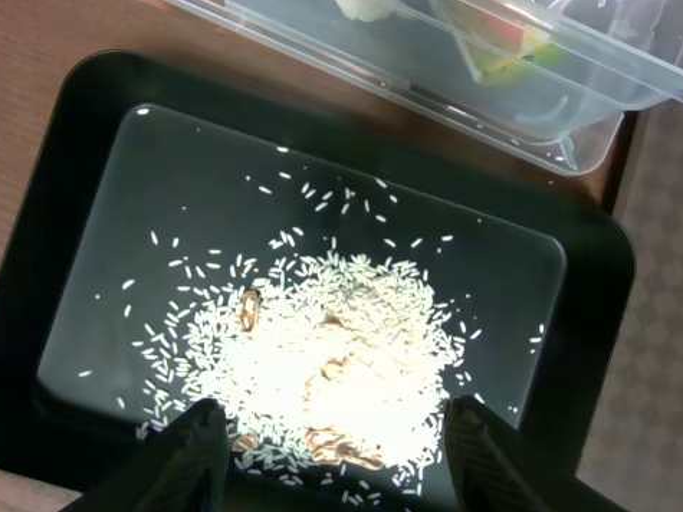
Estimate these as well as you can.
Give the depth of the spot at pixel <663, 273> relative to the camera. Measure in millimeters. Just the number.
260
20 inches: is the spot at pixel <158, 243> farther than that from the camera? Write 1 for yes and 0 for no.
0
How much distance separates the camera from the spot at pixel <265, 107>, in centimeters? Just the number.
21.5
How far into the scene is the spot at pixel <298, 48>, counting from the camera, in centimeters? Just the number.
24.2
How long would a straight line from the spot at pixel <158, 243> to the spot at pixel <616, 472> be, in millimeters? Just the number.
273
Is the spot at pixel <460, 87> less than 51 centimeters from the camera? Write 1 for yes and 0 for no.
1
